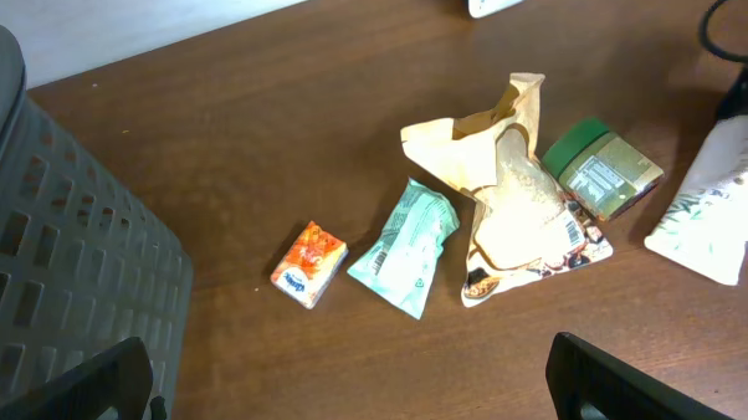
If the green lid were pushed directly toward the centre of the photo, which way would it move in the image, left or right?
left

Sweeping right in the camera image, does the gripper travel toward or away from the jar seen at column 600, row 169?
toward

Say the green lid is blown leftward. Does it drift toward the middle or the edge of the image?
the middle

